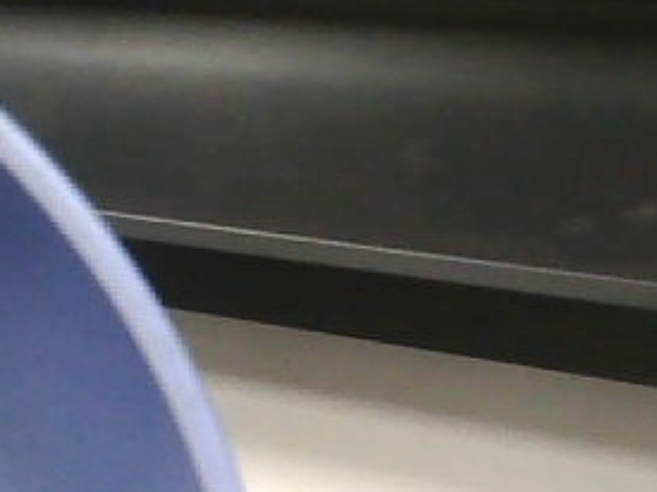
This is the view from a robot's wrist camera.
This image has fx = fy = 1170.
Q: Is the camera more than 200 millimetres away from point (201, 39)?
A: yes
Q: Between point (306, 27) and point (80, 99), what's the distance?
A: 75 millimetres
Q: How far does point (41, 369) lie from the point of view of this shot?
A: 140 millimetres
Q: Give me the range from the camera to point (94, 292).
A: 133 millimetres
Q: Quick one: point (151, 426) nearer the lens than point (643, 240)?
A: yes
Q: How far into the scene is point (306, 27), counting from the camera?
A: 350 millimetres
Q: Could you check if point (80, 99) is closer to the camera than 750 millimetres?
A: yes
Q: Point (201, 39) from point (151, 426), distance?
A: 240 millimetres
